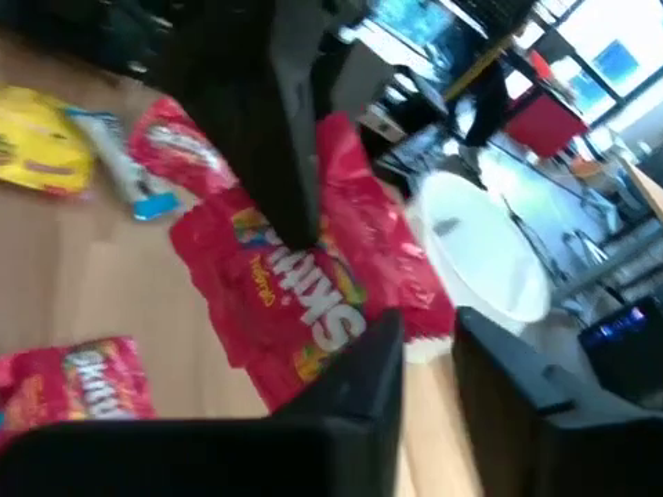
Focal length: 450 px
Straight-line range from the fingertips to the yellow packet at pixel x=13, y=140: 29.8 centimetres.
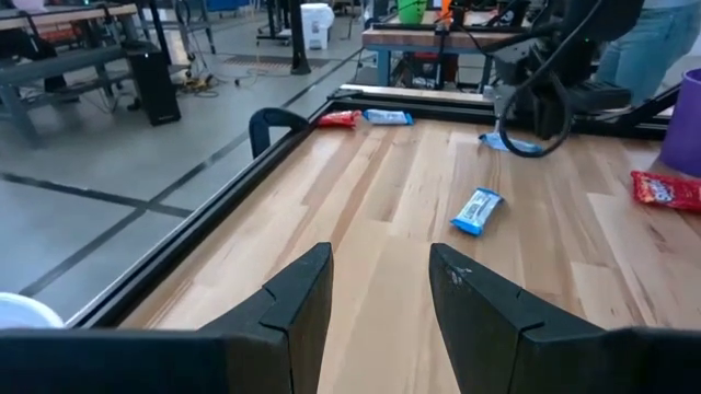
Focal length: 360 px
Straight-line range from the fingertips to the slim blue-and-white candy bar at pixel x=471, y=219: 29.9 centimetres.
